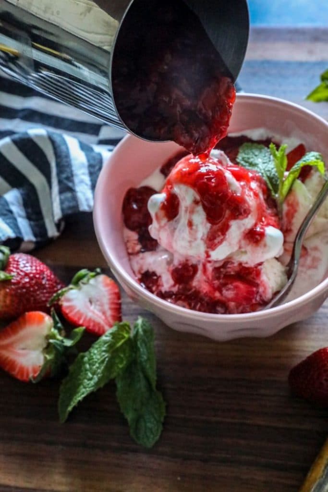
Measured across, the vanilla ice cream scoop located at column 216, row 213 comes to 7.1 cm.
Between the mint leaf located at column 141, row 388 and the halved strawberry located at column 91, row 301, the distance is 6.3 cm.
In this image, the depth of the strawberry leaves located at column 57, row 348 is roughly 50.2 cm.
